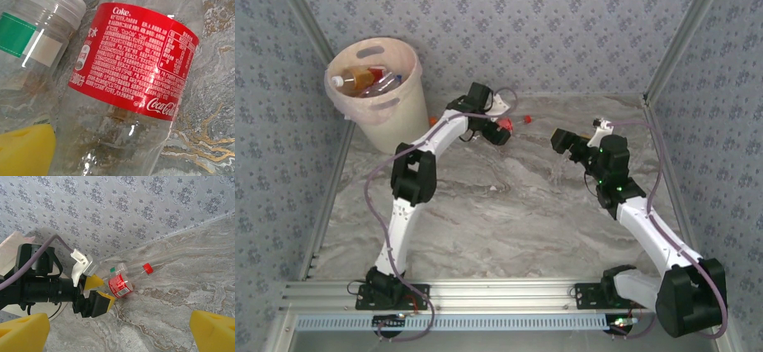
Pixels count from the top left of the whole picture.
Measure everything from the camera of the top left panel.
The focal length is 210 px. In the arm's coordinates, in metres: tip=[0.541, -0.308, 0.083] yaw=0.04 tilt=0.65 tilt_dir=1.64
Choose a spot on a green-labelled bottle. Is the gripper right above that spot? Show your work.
Green-labelled bottle: pixel (31, 36)
Spot straight below the gripper: (150, 123)
Gap right in the picture ≈ -0.062 m
Gap up in the picture ≈ 0.050 m
Picture right, in the arm's axes = (cos(yaw), sin(yaw)) = (cos(0.04), sin(0.04)) = (0.999, 0.040)
Picture up, in the arm's axes = (-sin(yaw), cos(yaw)) = (-0.040, 0.999)
Move = gap right × picture right + gap up × picture up = -0.062 × (0.999, 0.040) + 0.050 × (-0.040, 0.999) = (-0.064, 0.047) m
New position = tip + move = (0.541, -0.308) + (-0.064, 0.047) = (0.477, -0.261) m
Length of the move = √((-0.064)² + 0.047²) = 0.079 m
Lined up (within 0.02 m)? 0.079 ≥ 0.02, so no
